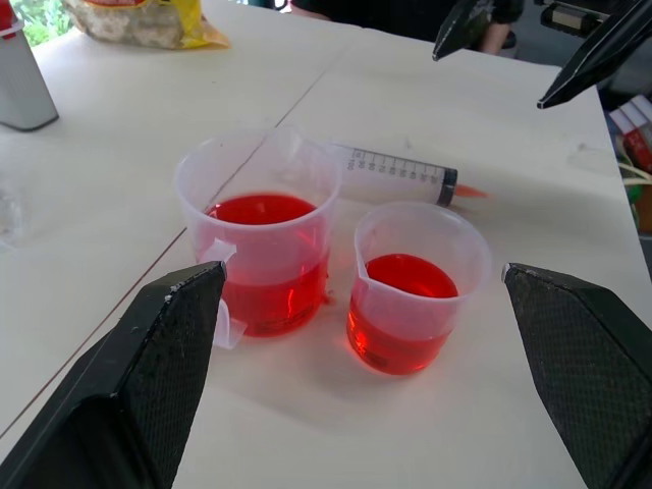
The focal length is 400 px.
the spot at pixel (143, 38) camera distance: 21 inches
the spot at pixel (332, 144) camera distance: 16 inches
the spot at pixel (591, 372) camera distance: 3 inches
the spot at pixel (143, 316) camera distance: 3 inches
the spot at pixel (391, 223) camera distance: 10 inches
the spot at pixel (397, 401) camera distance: 10 inches
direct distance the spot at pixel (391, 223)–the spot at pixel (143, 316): 8 inches
